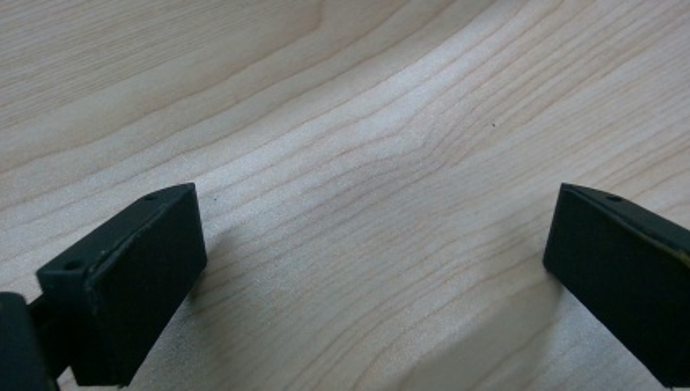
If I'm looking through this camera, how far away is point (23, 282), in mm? 120
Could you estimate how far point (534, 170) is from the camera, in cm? 13.9
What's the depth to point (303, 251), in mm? 125
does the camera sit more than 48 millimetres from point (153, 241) yes
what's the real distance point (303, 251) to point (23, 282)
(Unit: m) 0.096
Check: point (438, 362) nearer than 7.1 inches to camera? yes
